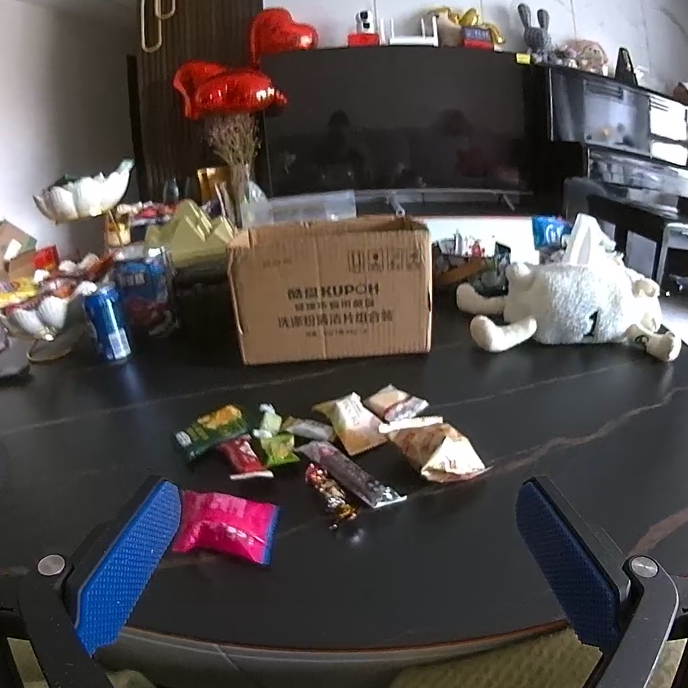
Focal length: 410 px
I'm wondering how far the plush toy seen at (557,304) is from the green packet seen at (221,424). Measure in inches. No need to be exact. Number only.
17
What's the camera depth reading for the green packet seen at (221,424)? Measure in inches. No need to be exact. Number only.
15
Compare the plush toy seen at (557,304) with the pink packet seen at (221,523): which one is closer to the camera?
pink packet
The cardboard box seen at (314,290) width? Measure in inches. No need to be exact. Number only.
9
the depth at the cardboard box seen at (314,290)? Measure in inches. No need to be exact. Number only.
18
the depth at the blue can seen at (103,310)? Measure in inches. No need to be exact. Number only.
20
